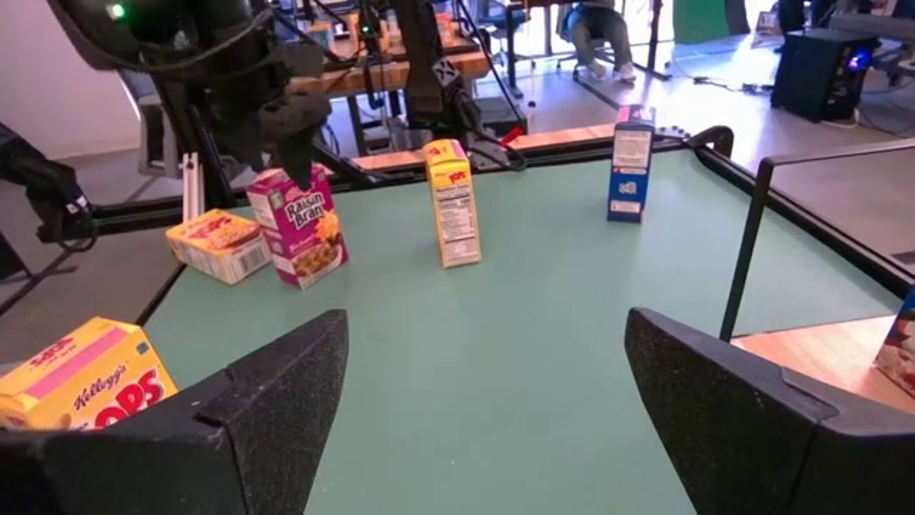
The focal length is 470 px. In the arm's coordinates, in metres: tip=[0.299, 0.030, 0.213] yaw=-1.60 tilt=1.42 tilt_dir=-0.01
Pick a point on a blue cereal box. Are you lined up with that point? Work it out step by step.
Blue cereal box: pixel (894, 362)
Going straight down, the gripper lands: below the picture
Error right in the picture ≈ 0.246 m
Error up in the picture ≈ 0.132 m
Picture right, in the arm's axes = (cos(yaw), sin(yaw)) = (cos(-1.60), sin(-1.60)) = (-0.029, -1.000)
Picture up, in the arm's axes = (-sin(yaw), cos(yaw)) = (1.000, -0.029)
Move = error right · picture right + error up · picture up = 0.246 · (-0.029, -1.000) + 0.132 · (1.000, -0.029) = (0.125, -0.250) m
Goal = tip + move = (0.299, 0.030) + (0.125, -0.250) = (0.424, -0.220) m
Length of the move = √(0.125² + (-0.250)²) = 0.280 m
Lined up (within 0.02 m)? 0.280 ≥ 0.02, so no
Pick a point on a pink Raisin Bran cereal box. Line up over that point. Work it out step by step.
Pink Raisin Bran cereal box: pixel (293, 212)
Going straight down, the gripper lands: below the picture
Error right in the picture ≈ -0.191 m
Error up in the picture ≈ 0.355 m
Picture right, in the arm's axes = (cos(yaw), sin(yaw)) = (cos(-1.60), sin(-1.60)) = (-0.029, -1.000)
Picture up, in the arm's axes = (-sin(yaw), cos(yaw)) = (1.000, -0.029)
Move = error right · picture right + error up · picture up = -0.191 · (-0.029, -1.000) + 0.355 · (1.000, -0.029) = (0.361, 0.181) m
Goal = tip + move = (0.299, 0.030) + (0.361, 0.181) = (0.660, 0.211) m
Length of the move = √(0.361² + 0.181²) = 0.404 m
Lined up before moving (within 0.02 m)? 0.404 ≥ 0.02, so no
